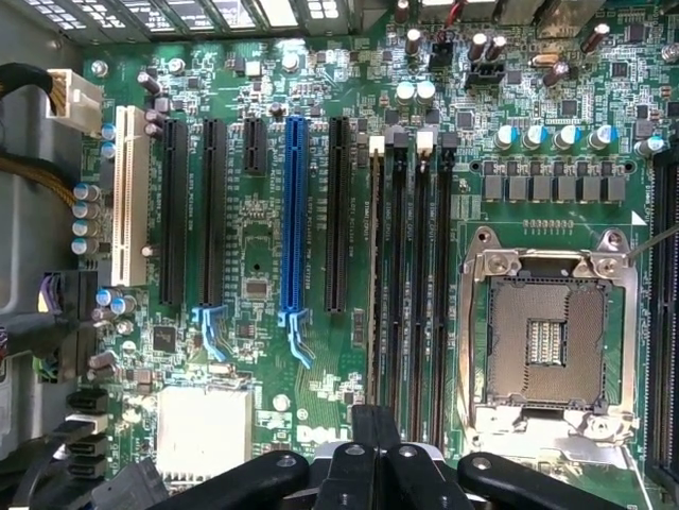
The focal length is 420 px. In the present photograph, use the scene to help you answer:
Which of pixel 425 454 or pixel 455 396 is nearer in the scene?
pixel 425 454

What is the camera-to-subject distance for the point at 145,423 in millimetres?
212

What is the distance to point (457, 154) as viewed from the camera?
19.4 cm

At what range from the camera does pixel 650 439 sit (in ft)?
0.598

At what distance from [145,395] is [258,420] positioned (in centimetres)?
6.0

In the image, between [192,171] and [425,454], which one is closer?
[425,454]

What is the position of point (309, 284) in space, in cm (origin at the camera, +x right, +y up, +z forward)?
(-1.4, -1.2, 20.2)

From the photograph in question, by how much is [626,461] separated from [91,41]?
0.318m

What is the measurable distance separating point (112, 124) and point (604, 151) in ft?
0.765

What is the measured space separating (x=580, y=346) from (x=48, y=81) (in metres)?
0.258

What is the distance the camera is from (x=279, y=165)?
20.4 cm

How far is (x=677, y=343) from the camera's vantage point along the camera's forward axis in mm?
181

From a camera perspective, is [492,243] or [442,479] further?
[492,243]

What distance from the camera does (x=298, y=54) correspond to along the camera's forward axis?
0.203 m

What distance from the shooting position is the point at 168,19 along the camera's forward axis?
19.4cm

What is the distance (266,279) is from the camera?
0.205 m

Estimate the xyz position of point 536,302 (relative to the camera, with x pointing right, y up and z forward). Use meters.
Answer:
(0.090, -0.019, 0.188)

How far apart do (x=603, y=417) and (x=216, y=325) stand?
0.594 ft

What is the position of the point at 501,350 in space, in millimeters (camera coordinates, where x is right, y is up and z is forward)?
(74, -41, 190)

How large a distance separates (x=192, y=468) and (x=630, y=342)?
0.212m

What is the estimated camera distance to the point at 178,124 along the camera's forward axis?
201mm

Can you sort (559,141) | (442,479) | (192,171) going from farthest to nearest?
(192,171), (559,141), (442,479)

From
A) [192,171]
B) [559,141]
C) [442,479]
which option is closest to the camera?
[442,479]
